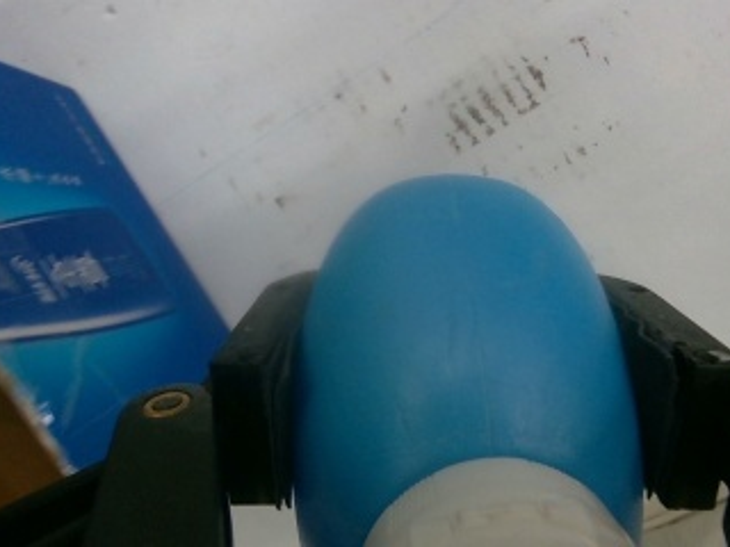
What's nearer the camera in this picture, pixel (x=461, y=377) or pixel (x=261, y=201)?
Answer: Pixel (x=461, y=377).
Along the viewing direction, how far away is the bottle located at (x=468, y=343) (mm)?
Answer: 71 mm.
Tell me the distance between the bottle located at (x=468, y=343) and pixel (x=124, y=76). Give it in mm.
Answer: 330 mm.
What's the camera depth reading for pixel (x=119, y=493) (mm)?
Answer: 55 mm.
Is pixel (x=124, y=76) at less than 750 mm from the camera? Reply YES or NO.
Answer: YES.
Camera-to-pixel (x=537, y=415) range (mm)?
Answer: 67 mm.
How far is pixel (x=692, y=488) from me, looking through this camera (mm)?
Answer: 72 mm.
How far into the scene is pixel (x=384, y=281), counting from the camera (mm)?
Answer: 80 mm.
